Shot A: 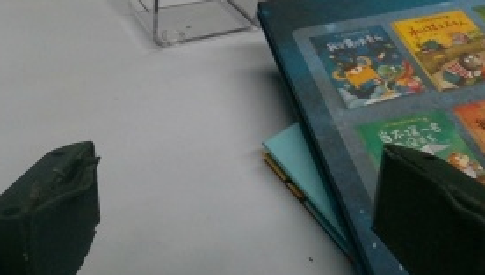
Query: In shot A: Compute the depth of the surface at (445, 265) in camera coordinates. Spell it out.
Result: eight centimetres
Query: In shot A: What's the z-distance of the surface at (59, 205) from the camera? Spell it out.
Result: seven centimetres
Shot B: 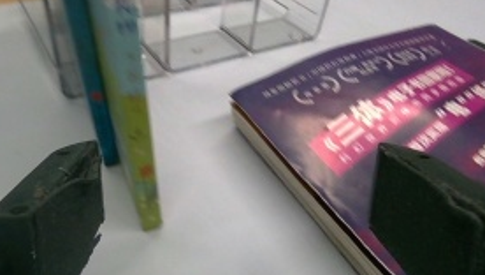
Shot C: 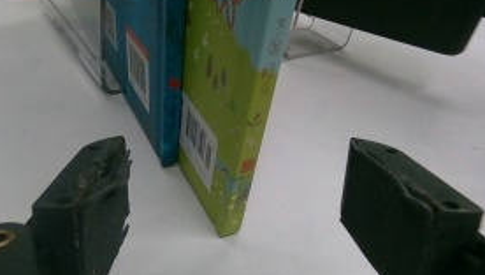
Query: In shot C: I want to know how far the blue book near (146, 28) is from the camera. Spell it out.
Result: eighteen centimetres
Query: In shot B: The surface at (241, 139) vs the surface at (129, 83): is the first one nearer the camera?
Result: no
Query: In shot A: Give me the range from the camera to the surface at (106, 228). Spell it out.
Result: seventeen centimetres
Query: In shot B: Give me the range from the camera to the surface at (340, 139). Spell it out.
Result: twenty-five centimetres
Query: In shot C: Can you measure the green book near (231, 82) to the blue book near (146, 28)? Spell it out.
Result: seven centimetres
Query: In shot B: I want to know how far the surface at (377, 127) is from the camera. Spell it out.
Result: twenty-six centimetres
